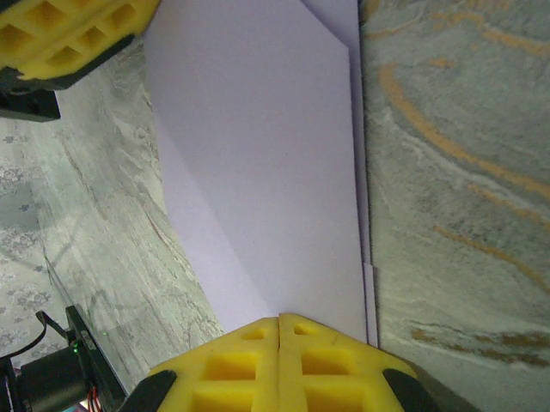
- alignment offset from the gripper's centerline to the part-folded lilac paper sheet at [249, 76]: left: 0.8 cm; up: 6.5 cm
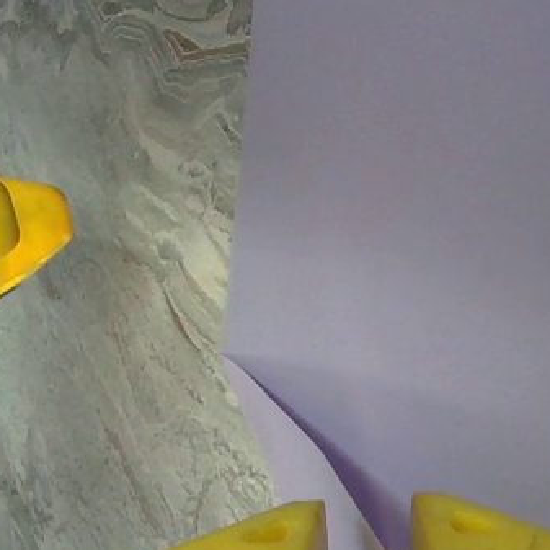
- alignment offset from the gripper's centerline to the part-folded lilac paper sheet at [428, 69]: right: 1.2 cm; up: 5.7 cm
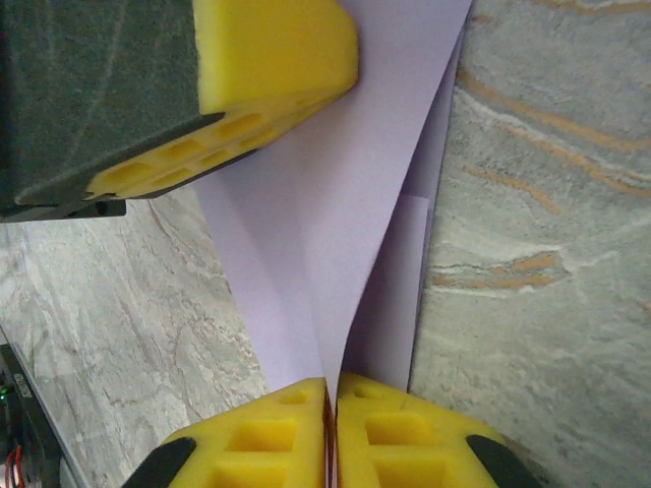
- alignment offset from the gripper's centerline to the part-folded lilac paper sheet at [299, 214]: left: 0.8 cm; up: 3.5 cm
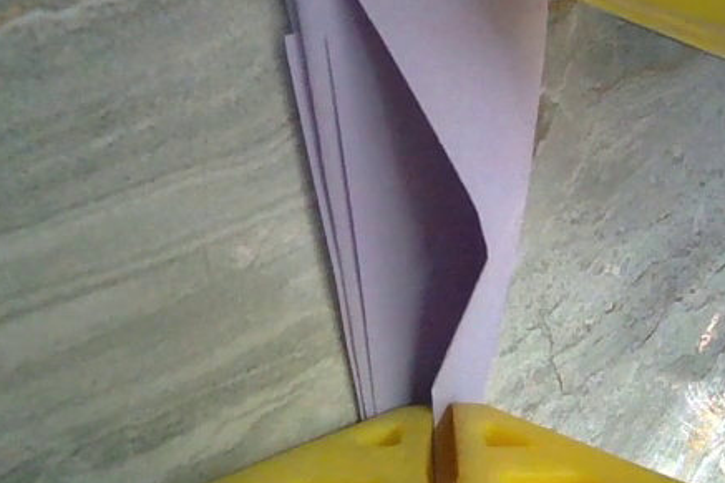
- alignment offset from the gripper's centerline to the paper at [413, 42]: left: 0.3 cm; up: 5.5 cm
